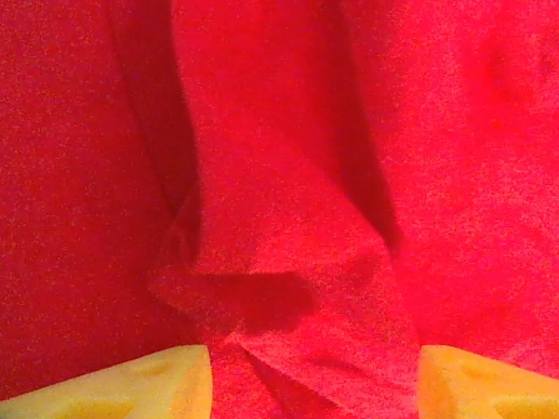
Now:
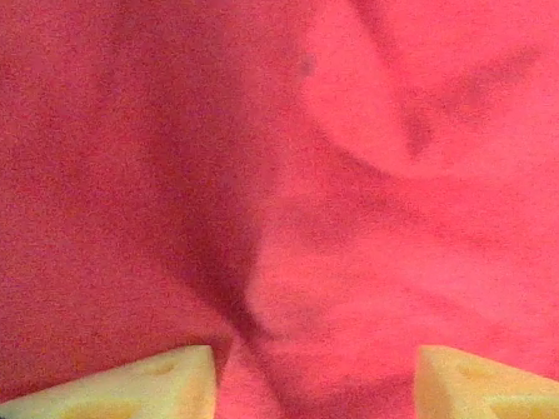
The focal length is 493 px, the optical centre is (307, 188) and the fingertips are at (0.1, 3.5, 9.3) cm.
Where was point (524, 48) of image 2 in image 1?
out of view
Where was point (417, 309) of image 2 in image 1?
[515, 239]
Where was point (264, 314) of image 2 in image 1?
[395, 232]
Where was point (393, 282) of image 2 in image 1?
[499, 210]
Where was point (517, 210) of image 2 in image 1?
out of view
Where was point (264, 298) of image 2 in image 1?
[396, 215]
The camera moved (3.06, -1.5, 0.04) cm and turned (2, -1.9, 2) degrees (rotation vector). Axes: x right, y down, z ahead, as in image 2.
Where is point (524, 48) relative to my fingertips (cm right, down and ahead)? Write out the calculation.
Match in image 1: out of view, so can't triangulate
Depth ≈ 12.5 cm
Right of the camera = (x − centre x) × depth / focal length = (524 − 307) × 12.5 / 493 = 5.5 cm
Down from the camera = (y − centre y) × depth / focal length = (48 − 188) × 12.5 / 493 = -3.5 cm
From the fingertips = (right, down, depth) − fingertips = (5.5, -3.5, 12.5) − (0.1, 3.5, 9.3) = (5.4, -7.0, 3.2) cm
Between the fingers? no
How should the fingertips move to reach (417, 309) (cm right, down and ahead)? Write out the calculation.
Match in image 1: (515, 239)
Lens distortion: small
Corrected for the turn = (515, 239) rotated by (-2, 1.9, -2) degrees = (537, 250)
Shift in x = 537 − 417 = 120 px
Pixels from centre = 537 − 307 = 230 px
Depth = (focal length × move right − pixels from centre × move ahead) / shift = (493 × 3.06 − 230 × 0.04) / 120 = (1508.58 − 9.2) / 120 = 1499.38 / 120 = 12.5 cm
Right of the camera = (x − centre x) × depth / focal length = (417 − 307) × 12.5 / 493 = 2.8 cm
Down from the camera = (y − centre y) × depth / focal length = (309 − 188) × 12.5 / 493 = 3.1 cm
From the fingertips = (right, down, depth) − fingertips = (2.8, 3.1, 12.5) − (0.1, 3.5, 9.3) = (2.7, -0.4, 3.2) cm
Between the fingers? no
